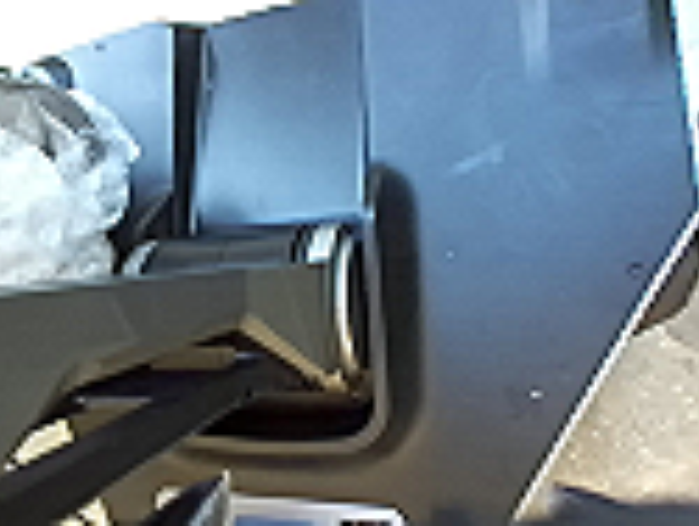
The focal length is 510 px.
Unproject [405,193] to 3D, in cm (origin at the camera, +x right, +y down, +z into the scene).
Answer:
(4.3, -5.4, 39.4)

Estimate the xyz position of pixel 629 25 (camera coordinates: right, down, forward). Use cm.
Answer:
(19.4, -16.6, 36.4)

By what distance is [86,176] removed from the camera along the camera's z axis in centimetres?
36.0

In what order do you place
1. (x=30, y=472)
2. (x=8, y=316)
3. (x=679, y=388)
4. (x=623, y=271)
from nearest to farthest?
(x=8, y=316) → (x=30, y=472) → (x=623, y=271) → (x=679, y=388)

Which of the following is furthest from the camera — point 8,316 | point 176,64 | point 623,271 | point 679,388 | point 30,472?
point 679,388

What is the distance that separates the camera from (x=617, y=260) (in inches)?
14.20

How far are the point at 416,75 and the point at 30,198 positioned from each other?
0.945ft

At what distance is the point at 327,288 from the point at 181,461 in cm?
21.5

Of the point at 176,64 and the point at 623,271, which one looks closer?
the point at 623,271

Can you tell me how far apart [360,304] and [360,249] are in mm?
43

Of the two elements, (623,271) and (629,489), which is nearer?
(623,271)

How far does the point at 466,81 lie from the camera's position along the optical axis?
1.283 ft

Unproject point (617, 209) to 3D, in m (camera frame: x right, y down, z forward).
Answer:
(0.185, -0.037, 0.362)

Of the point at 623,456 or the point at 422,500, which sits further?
the point at 623,456

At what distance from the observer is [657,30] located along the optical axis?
0.359 meters

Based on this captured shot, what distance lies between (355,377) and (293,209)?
0.520 feet

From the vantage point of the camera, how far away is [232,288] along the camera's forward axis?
0.224 meters

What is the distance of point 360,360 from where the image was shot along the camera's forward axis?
36.9 cm

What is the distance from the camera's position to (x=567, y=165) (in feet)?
1.220

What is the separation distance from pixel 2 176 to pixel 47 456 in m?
0.185

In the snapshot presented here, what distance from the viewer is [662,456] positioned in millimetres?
630

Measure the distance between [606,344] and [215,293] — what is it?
0.918 ft

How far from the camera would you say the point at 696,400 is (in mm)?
627
